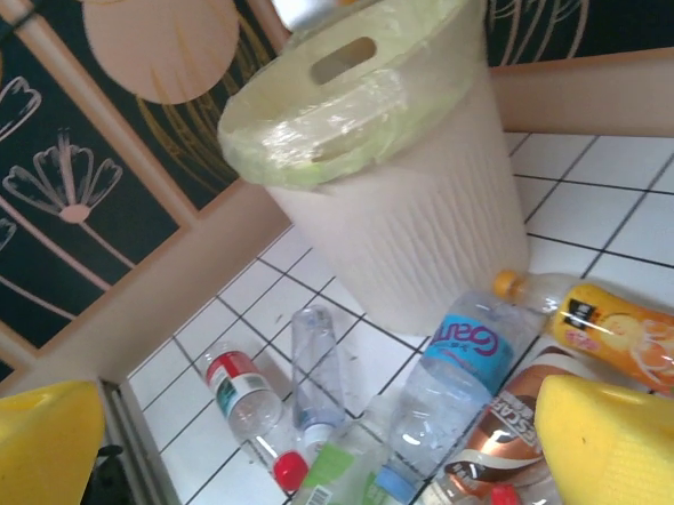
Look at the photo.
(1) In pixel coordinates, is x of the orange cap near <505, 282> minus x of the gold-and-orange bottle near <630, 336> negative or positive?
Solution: negative
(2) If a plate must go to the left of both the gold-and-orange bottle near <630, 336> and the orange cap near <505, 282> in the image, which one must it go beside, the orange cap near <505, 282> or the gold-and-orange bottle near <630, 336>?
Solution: the orange cap
